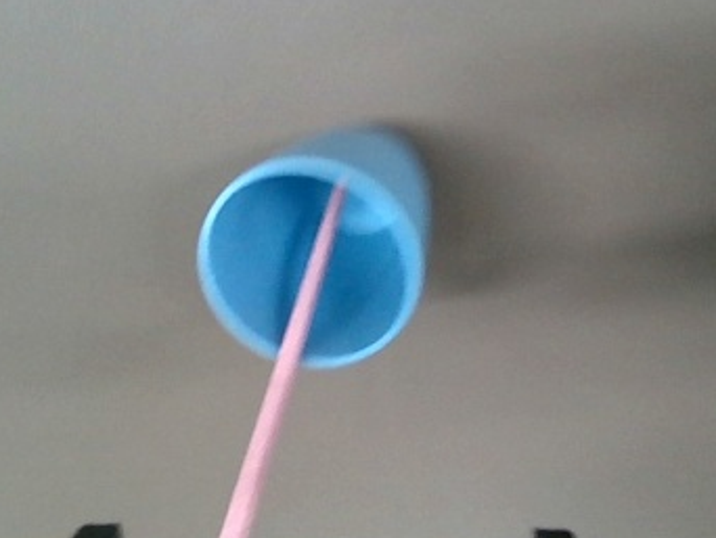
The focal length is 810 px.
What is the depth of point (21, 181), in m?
0.411
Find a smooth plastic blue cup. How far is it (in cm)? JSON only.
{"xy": [260, 227], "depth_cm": 33.7}
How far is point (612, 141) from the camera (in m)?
0.354
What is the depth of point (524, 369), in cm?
40.4
